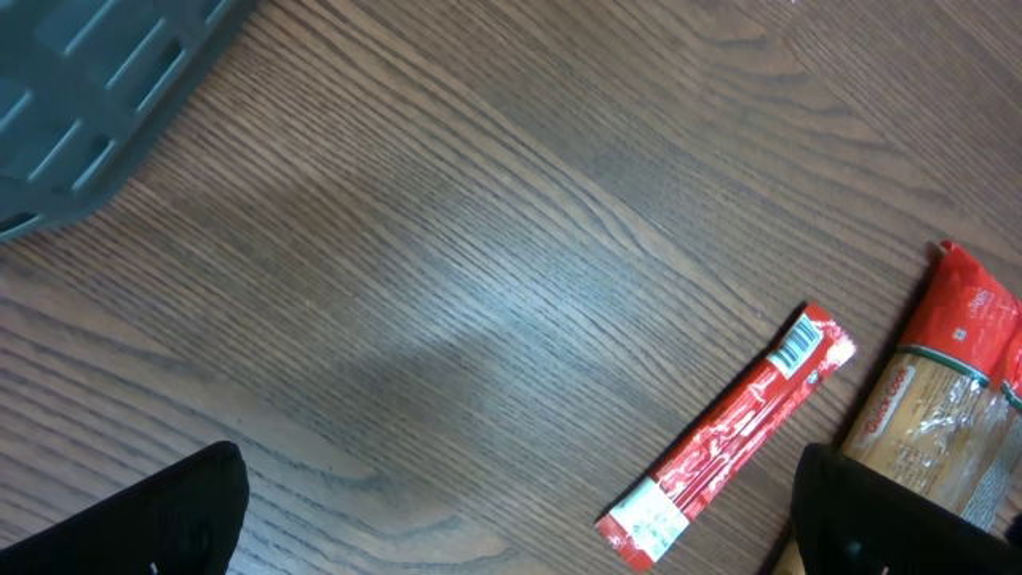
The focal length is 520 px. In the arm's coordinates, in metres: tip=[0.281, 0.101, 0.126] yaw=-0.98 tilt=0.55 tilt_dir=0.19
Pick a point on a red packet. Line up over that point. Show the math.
Red packet: pixel (647, 519)
Spot straight below the gripper: (439, 380)
Offset right in the picture: about 0.096 m
Offset up in the picture: about -0.065 m
Picture right, in the arm's axes = (cos(yaw), sin(yaw)) = (cos(-0.98), sin(-0.98)) = (0.557, -0.830)
Picture up, in the arm's axes = (-sin(yaw), cos(yaw)) = (0.830, 0.557)
Move = offset right * picture right + offset up * picture up = 0.096 * (0.557, -0.830) + (-0.065) * (0.830, 0.557) = (0.000, -0.116) m
Target = tip + move = (0.281, 0.101) + (0.000, -0.116) = (0.281, -0.015) m
Length of the move = sqrt(0.000^2 + (-0.116)^2) = 0.116 m
Lined up before the move (within 0.02 m)? 0.116 >= 0.02, so no
